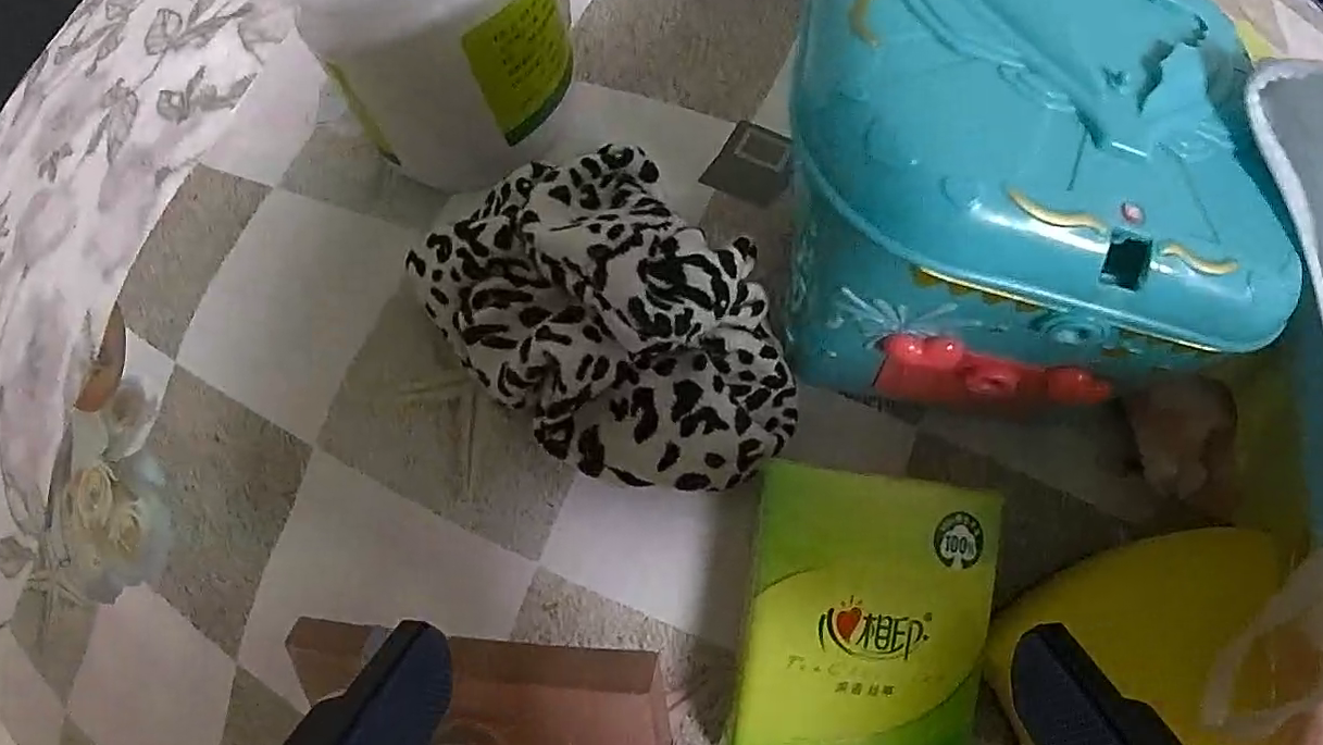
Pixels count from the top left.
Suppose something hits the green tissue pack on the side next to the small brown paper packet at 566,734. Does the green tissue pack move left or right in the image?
right
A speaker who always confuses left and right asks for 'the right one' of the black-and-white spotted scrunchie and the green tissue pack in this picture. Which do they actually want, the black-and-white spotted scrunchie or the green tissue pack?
the black-and-white spotted scrunchie
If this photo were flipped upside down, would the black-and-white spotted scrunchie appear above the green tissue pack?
no
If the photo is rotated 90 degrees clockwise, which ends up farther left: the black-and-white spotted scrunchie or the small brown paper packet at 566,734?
the small brown paper packet
